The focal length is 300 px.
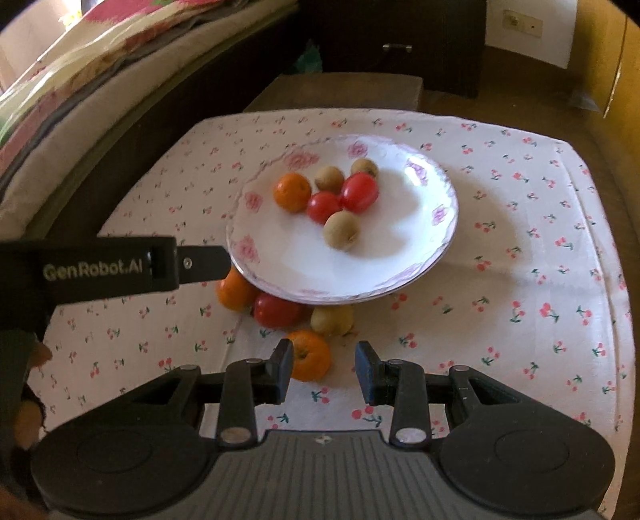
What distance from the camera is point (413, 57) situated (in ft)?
2.366

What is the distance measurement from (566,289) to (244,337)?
26.0cm

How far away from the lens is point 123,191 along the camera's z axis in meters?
0.352

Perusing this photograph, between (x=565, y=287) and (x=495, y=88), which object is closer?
(x=565, y=287)

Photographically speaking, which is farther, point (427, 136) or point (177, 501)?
point (427, 136)

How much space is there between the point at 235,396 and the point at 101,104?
0.442 m

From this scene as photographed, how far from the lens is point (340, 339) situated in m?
0.203

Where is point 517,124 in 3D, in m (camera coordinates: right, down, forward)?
(0.606, -0.480, 0.691)

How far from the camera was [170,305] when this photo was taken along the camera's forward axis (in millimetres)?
240

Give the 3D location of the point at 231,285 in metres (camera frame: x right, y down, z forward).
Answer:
(-0.066, 0.005, 0.207)

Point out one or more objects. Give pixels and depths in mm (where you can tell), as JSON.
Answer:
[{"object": "tomato", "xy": [278, 310], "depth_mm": 197}, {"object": "white flowered plate", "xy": [416, 256]}, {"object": "bed", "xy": [80, 80]}, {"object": "longan", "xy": [332, 319], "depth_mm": 189}]

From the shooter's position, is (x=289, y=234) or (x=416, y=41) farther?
(x=416, y=41)

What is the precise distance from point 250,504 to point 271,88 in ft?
1.872

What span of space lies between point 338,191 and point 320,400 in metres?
0.173

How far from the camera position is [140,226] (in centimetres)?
30.0

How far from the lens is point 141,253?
8.5 centimetres

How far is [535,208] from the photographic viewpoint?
226mm

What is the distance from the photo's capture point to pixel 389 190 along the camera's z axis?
25.5 centimetres
